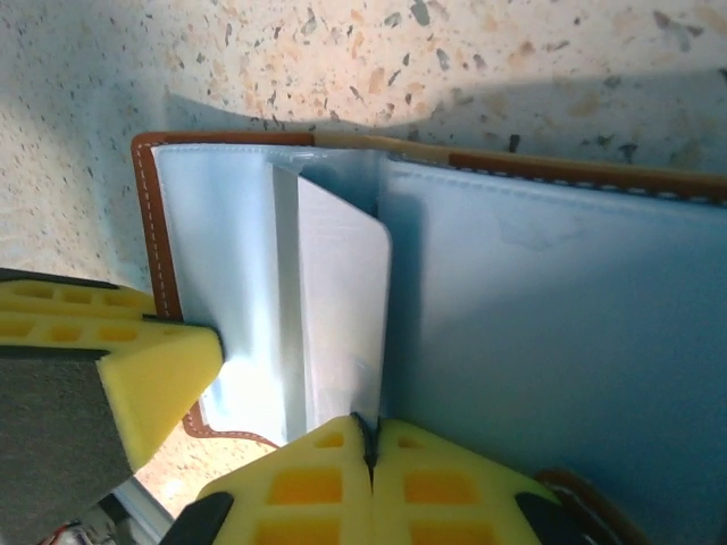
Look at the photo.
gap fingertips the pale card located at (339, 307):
3 cm
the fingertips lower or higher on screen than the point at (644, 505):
higher
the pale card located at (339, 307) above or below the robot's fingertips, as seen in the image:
above
